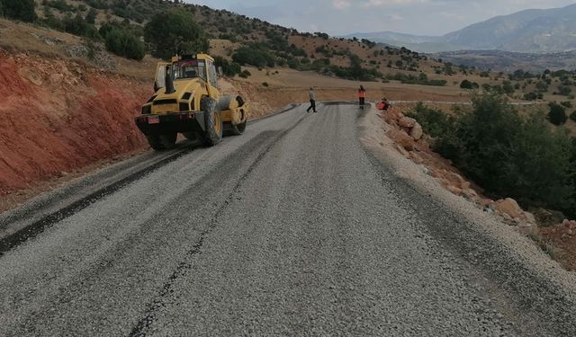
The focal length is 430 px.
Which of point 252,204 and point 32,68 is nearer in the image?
point 252,204

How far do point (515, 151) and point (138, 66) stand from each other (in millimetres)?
24957

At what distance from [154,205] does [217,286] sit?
366 cm

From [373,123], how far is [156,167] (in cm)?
1321

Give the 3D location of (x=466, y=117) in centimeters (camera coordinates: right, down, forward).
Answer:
(1173, -337, 2816)

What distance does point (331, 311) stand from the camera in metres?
4.54

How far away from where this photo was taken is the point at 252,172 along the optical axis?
10.5m

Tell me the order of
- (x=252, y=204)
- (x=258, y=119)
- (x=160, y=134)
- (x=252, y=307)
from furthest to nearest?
(x=258, y=119)
(x=160, y=134)
(x=252, y=204)
(x=252, y=307)

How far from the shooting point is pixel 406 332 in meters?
4.18

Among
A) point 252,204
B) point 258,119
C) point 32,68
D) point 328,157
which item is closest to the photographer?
point 252,204

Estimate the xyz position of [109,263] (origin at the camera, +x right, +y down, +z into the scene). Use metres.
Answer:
(-2.46, 1.31, 5.89)

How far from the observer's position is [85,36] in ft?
114

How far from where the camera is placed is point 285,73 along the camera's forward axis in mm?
76438

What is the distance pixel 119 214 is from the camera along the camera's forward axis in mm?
7895

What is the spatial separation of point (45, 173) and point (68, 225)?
21.8 feet

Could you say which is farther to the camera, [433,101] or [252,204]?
[433,101]

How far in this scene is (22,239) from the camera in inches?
275

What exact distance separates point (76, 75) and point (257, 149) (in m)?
11.3

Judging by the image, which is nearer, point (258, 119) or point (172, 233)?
point (172, 233)

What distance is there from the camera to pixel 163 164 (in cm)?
1206

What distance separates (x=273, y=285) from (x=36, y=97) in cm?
1488

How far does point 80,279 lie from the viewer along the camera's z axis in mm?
5477

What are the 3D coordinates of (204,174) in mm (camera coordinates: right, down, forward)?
(-2046, 155, 10539)
